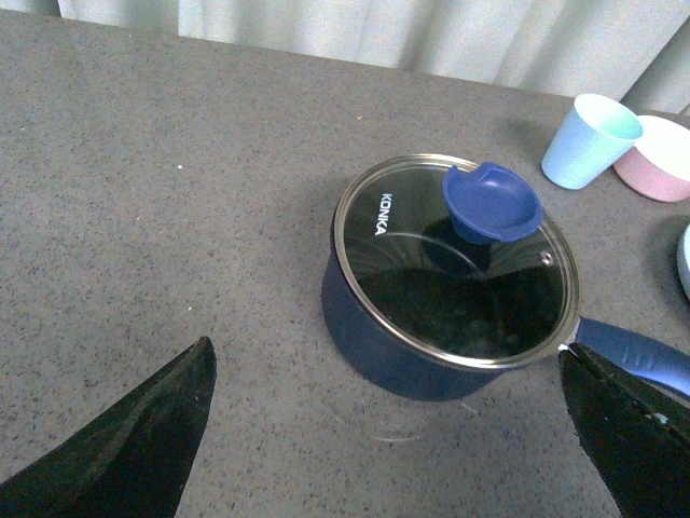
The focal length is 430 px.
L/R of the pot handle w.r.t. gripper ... right
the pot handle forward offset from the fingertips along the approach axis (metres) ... 0.119
